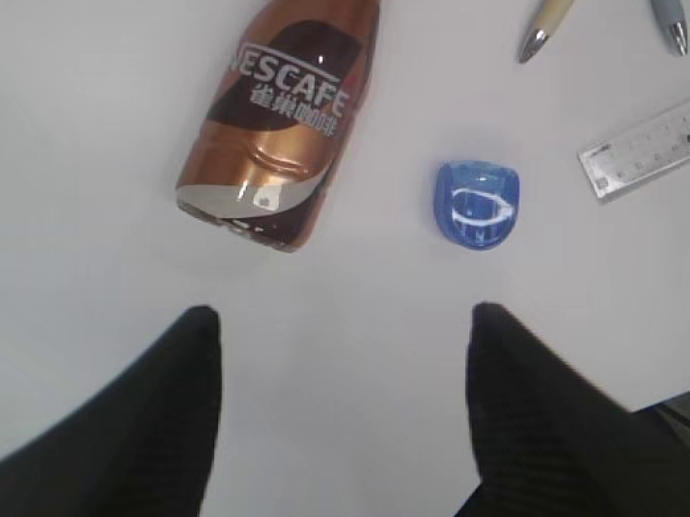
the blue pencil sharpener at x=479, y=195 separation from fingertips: 19 cm
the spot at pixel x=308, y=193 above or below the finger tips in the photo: above
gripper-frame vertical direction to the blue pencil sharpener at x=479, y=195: down
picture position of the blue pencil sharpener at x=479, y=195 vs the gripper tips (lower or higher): higher
